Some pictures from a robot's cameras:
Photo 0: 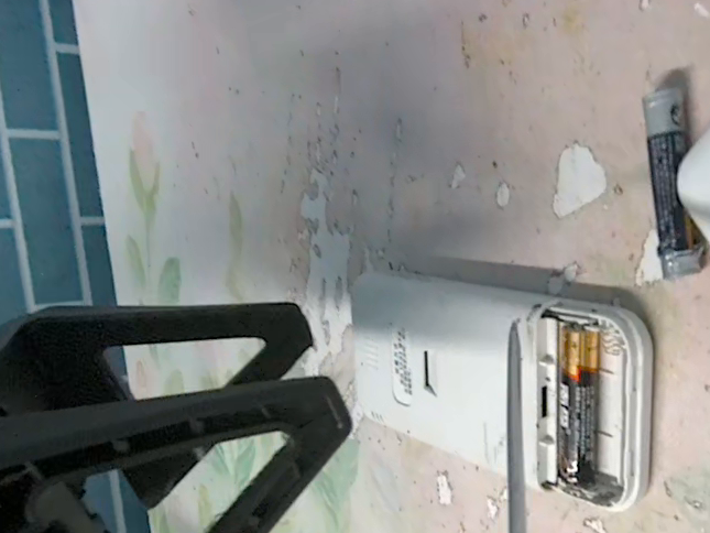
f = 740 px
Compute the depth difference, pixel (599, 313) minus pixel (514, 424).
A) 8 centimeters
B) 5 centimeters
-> B
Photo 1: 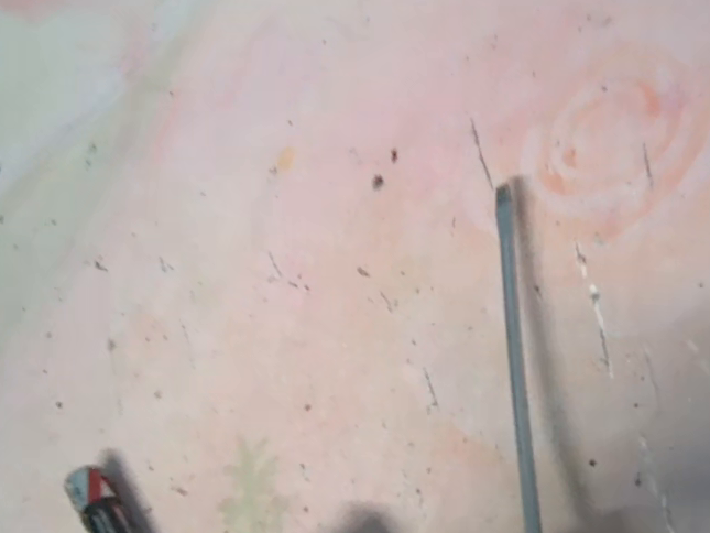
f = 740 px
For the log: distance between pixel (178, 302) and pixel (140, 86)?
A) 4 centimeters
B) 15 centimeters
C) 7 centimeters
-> C
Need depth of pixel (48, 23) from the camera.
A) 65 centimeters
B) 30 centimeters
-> B
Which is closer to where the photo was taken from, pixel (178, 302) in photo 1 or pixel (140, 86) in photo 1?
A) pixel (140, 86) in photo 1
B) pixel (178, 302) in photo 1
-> B
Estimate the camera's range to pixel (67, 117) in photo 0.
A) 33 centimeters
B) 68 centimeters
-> B
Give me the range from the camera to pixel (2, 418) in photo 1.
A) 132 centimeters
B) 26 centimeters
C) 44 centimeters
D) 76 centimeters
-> B
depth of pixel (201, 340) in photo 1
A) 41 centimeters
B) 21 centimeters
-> B
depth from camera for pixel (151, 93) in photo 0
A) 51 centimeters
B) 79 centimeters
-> A
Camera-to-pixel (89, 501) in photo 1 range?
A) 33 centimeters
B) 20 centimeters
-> B
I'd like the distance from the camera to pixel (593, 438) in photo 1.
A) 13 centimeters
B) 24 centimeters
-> A
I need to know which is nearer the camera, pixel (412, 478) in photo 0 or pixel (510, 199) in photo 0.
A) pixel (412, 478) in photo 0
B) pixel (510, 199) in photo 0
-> B
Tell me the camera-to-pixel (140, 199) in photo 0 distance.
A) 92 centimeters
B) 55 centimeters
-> B
